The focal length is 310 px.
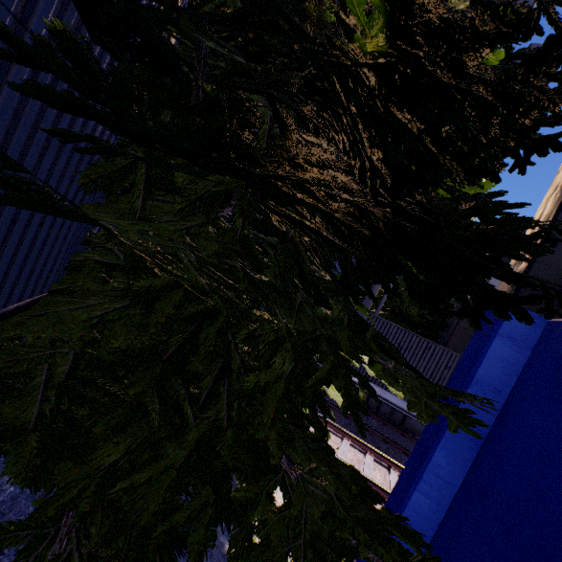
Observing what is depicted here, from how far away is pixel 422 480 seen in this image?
4.45 meters

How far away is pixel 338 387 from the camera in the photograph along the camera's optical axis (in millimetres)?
2575

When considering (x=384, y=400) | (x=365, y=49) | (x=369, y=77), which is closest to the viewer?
(x=365, y=49)

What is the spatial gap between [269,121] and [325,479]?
378cm

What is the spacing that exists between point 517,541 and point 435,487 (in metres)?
1.71

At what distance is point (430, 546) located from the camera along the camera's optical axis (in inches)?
85.1

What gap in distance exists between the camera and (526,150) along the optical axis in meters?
3.34

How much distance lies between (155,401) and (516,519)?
11.8ft

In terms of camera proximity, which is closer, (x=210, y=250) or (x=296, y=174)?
(x=296, y=174)

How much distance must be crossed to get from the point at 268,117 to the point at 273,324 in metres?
2.49

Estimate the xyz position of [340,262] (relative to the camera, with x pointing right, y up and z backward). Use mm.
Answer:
(1015, 304, -5322)

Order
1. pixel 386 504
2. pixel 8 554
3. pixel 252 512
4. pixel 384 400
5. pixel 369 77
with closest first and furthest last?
pixel 252 512 < pixel 369 77 < pixel 8 554 < pixel 386 504 < pixel 384 400

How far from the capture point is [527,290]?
14.4 ft

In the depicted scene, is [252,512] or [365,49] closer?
[252,512]

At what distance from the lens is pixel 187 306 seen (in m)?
3.73

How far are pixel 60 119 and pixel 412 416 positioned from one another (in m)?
12.3

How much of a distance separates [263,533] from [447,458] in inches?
145

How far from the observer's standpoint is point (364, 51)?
235 centimetres

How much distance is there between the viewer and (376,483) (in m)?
7.47

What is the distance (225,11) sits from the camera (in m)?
3.72

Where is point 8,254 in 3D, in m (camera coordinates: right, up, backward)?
(-1.87, 0.18, -2.06)

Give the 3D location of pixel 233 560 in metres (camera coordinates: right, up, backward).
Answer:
(-0.27, -1.58, -1.67)

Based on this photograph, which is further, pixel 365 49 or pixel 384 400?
pixel 384 400
